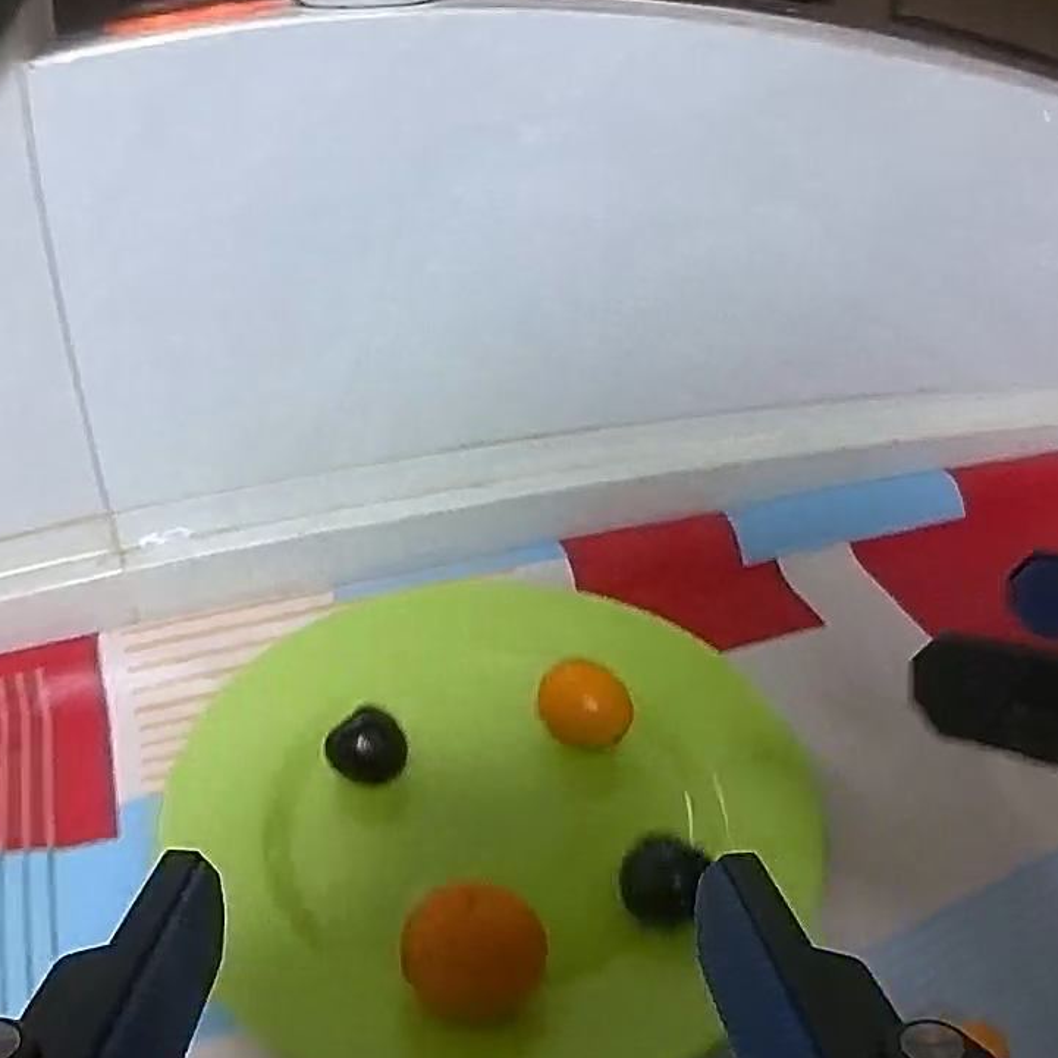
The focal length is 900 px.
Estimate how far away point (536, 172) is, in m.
0.309
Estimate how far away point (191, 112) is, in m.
0.258
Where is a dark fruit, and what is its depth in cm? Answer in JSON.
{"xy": [661, 875], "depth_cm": 25.5}
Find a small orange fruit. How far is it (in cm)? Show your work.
Pixel: (587, 709)
Endpoints: (537, 704), (631, 704)
Apparent size = 631 - 537 = 94 px
True size ≈ 3.3 cm
Depth = focal length * true size / apparent size = 900 * 3.3 / 94 = 31.6 cm
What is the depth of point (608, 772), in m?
0.315
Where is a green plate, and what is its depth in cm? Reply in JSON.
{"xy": [326, 862], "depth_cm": 28.7}
